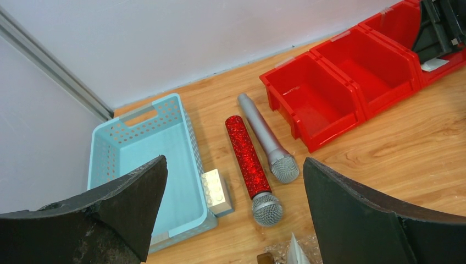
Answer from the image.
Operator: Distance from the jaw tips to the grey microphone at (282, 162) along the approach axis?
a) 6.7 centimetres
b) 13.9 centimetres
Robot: b
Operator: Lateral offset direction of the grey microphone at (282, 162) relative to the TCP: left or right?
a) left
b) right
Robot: b
